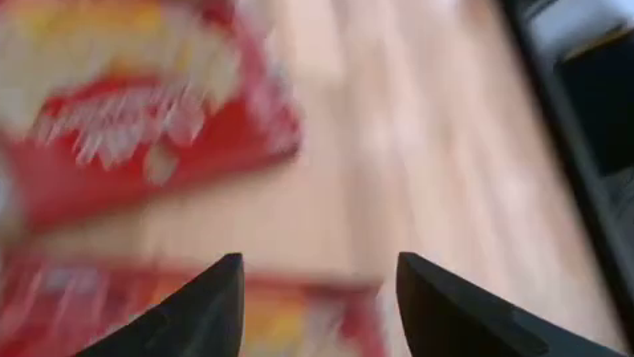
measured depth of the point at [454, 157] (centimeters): 32.7
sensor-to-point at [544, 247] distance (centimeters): 35.1
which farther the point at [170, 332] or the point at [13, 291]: point at [13, 291]
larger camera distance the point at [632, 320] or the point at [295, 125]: point at [632, 320]
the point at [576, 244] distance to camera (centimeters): 38.5
